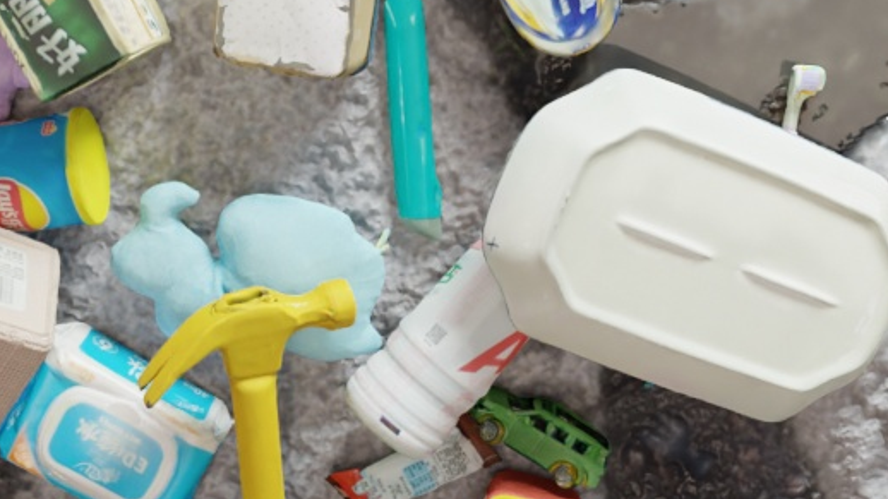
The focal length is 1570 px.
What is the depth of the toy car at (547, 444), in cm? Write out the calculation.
Opposite edges: (481, 399), (604, 472)
Actual span ≈ 8.8 cm
Span in the image = √((604 - 481)² + (472 - 399)²) = 143 px
Distance = focal length · actual span / span in the image = 1570 · 8.8 / 143 = 96.6 cm
